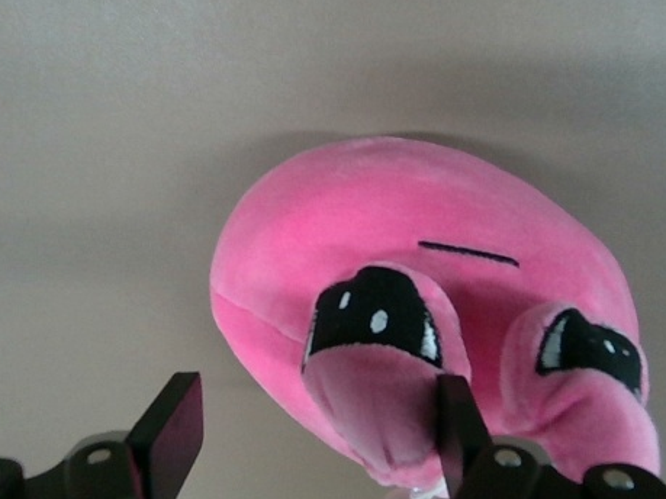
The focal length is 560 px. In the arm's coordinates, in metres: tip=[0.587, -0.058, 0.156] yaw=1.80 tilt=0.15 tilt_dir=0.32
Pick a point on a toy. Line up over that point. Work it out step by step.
Toy: pixel (385, 264)
Going straight down, the gripper lands at: (317, 414)
Gap right in the picture ≈ 0.022 m
Gap up in the picture ≈ 0.038 m
Picture right, in the arm's axes = (cos(yaw), sin(yaw)) = (cos(1.80), sin(1.80)) = (-0.227, 0.974)
Picture up, in the arm's axes = (-sin(yaw), cos(yaw)) = (-0.974, -0.227)
Move = gap right * picture right + gap up * picture up = 0.022 * (-0.227, 0.974) + 0.038 * (-0.974, -0.227) = (-0.042, 0.013) m
New position = tip + move = (0.587, -0.058) + (-0.042, 0.013) = (0.545, -0.045) m
Distance to move = sqrt((-0.042)^2 + 0.013^2) = 0.044 m
Lined up before moving (within 0.02 m)? 0.044 >= 0.02, so no
